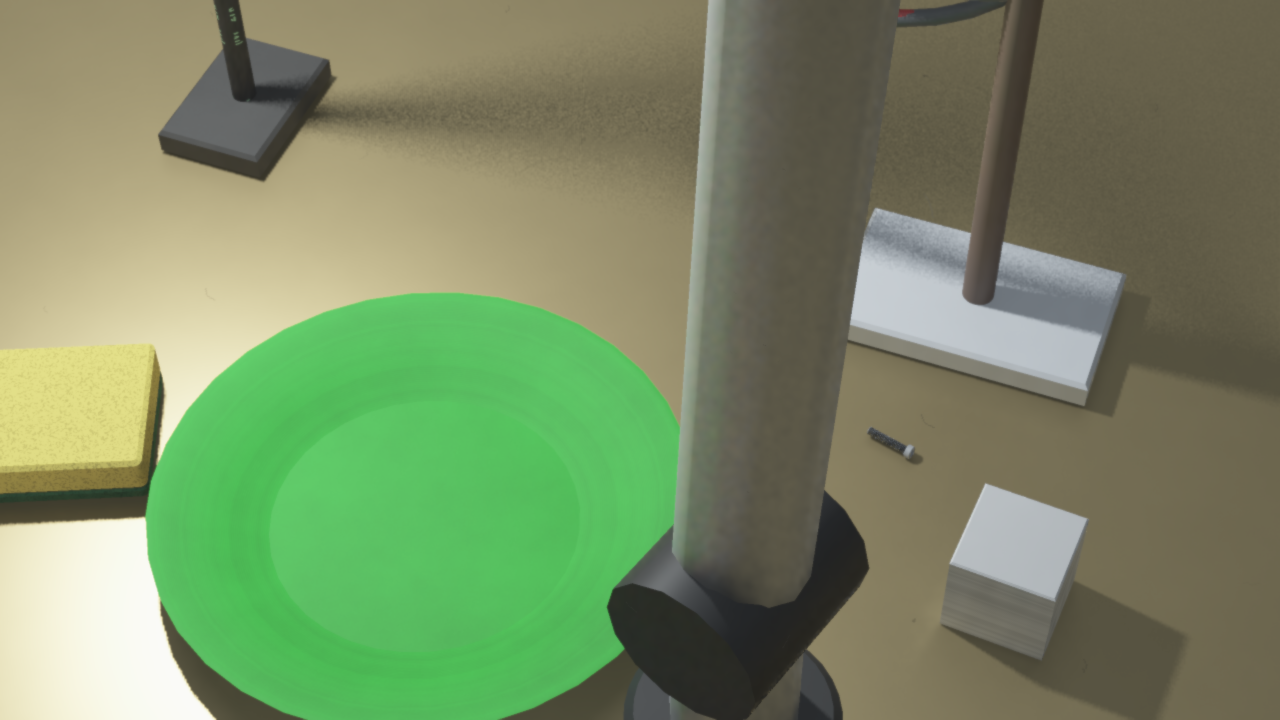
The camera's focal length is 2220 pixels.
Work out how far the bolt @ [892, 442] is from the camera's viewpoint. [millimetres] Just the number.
1015

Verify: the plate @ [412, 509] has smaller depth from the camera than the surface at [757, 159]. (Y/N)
N

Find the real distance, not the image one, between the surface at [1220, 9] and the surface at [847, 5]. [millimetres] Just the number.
706

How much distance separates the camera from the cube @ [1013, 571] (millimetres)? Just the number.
919

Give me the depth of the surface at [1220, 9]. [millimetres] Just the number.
1214

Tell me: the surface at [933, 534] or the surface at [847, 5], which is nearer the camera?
surface at [847, 5]

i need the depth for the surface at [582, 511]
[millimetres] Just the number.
992

